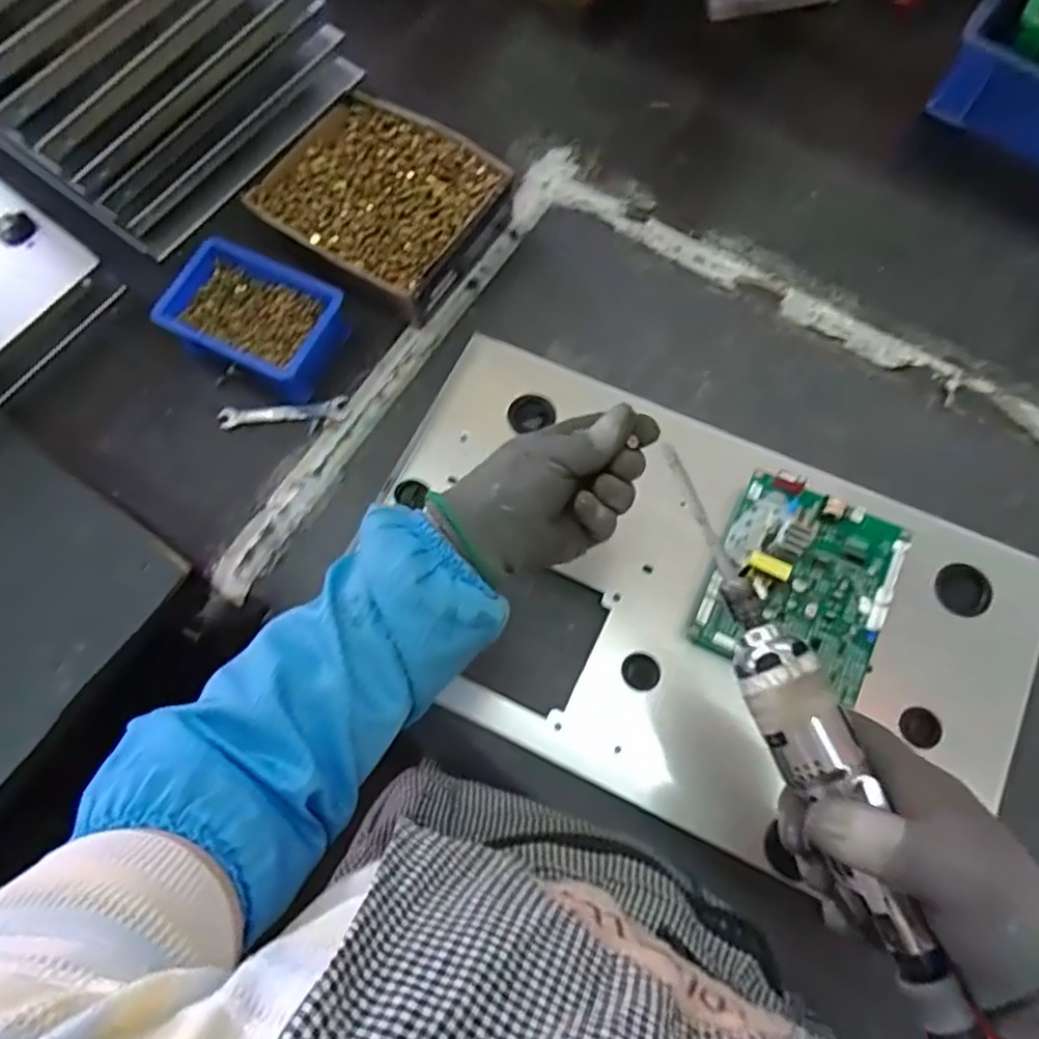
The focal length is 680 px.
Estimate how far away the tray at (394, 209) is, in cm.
67.4
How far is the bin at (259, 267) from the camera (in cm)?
63.2
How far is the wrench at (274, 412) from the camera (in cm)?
62.8
